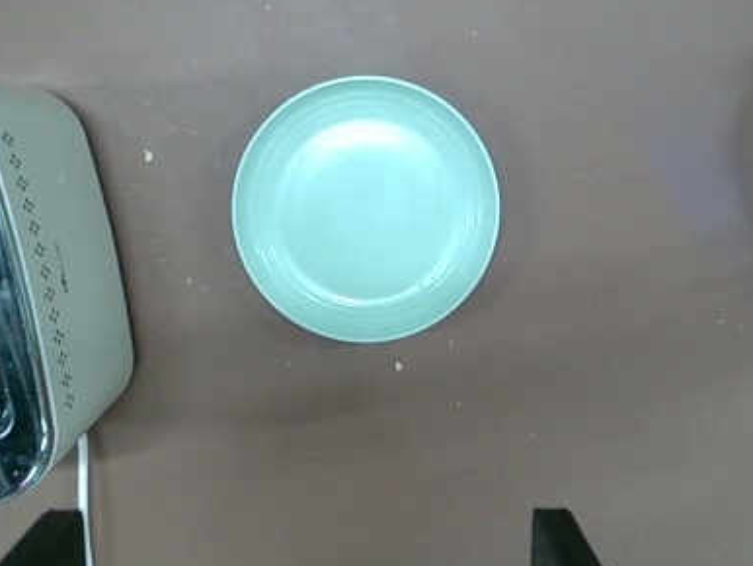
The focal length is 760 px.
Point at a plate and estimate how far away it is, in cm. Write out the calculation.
Location: (363, 196)
Edge pixels: (233, 209), (498, 209)
Span in the image = 498 - 233 = 265 px
Real span: about 19.9 cm
Depth = focal length * real span / span in the image = 760 * 19.9 / 265 = 57.1 cm
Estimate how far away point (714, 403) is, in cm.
60.8
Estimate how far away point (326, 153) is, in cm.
57.3
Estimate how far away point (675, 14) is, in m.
0.57
